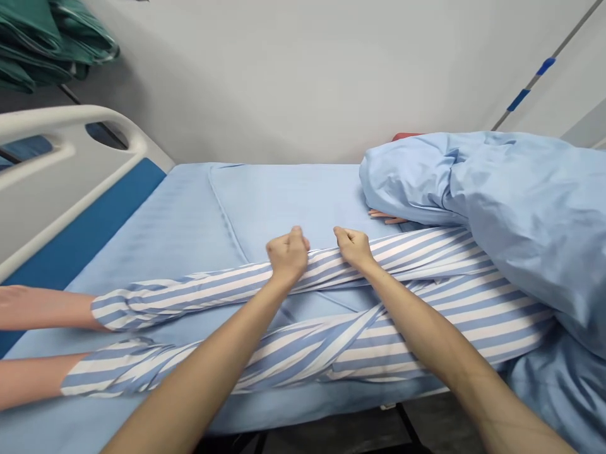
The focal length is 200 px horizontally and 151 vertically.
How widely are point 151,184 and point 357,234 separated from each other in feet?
2.375

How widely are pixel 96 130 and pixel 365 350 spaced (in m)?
1.539

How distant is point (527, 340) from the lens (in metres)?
0.236

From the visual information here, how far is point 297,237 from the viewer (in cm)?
30.9

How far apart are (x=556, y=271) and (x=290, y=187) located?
2.259 ft

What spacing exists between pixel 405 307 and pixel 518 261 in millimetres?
192

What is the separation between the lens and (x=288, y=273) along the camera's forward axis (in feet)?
0.959

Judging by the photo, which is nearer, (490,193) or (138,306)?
(490,193)

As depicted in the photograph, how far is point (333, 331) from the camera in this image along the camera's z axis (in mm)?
313

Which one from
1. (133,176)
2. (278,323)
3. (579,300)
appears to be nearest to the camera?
(579,300)

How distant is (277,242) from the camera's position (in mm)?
315

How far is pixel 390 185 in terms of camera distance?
451mm

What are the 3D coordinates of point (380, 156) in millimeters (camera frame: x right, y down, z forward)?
(204, -246, 486)

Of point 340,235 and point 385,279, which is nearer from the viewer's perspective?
point 385,279

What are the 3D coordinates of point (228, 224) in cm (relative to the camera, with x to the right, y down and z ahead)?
(-19.3, -0.8, 61.5)

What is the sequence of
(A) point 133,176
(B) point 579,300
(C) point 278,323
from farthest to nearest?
(A) point 133,176
(C) point 278,323
(B) point 579,300

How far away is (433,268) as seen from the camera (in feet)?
1.143

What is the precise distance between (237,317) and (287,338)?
11.5 centimetres

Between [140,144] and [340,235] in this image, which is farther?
[140,144]

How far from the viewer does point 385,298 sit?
28.9cm

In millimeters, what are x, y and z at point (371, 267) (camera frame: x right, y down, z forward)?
(118, 92, 318)

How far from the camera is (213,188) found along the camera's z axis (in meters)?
0.736

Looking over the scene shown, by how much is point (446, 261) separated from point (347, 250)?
22.3cm
